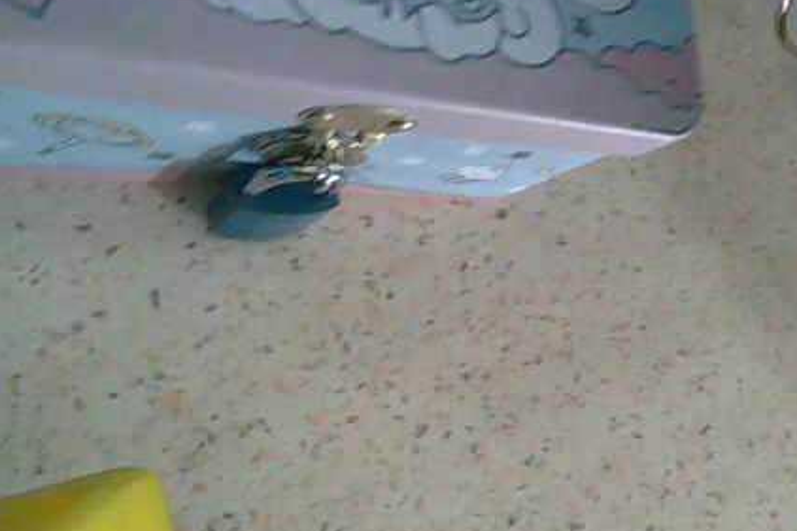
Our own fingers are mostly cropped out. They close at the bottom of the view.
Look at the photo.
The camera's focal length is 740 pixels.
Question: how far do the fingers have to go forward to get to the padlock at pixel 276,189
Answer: around 0.079 m

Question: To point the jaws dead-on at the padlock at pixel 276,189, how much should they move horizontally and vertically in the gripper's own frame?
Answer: left by 0.047 m / up by 0.010 m

